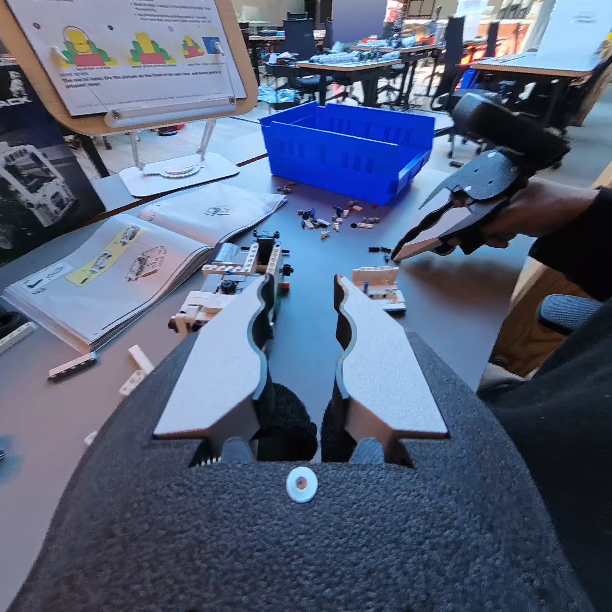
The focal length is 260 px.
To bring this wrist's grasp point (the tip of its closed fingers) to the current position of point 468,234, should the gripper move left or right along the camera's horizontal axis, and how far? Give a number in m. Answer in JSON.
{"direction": "right", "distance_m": 0.195}

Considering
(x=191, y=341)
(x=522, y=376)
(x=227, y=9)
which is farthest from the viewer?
(x=522, y=376)

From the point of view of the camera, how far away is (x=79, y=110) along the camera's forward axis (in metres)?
0.365

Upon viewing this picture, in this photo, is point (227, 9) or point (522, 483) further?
point (227, 9)

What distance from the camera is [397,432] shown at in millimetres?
63

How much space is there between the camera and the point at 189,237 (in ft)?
1.272

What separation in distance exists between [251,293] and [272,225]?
0.334 metres

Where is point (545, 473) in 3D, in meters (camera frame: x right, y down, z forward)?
(0.170, 0.119, 0.182)

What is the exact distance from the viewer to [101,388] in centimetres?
23.5

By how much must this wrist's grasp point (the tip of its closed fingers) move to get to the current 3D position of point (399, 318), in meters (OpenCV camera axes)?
(0.106, 0.028, 0.139)

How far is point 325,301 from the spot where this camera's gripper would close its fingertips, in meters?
0.158

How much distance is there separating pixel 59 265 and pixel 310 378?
1.221ft

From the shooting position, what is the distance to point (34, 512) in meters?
0.175

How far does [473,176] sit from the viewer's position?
0.978 ft

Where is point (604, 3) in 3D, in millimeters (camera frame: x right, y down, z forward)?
(2638, -2669, 2269)

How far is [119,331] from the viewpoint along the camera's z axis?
27.7cm

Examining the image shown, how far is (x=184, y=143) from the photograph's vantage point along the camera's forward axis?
2996 mm

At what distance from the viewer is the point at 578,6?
7.777 ft

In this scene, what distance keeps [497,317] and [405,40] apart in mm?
4621

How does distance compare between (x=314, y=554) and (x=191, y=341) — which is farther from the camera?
(x=191, y=341)

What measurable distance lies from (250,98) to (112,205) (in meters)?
0.328

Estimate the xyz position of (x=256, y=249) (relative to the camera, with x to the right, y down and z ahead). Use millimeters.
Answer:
(-54, -61, 277)

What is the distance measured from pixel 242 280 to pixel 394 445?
20.3cm

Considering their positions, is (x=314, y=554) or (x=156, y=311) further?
(x=156, y=311)

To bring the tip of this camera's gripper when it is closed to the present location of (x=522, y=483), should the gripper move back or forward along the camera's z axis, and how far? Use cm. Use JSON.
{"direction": "back", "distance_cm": 9.9}

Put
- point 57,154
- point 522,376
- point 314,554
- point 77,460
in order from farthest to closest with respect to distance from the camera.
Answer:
point 522,376, point 57,154, point 77,460, point 314,554

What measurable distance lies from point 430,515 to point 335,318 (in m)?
0.247
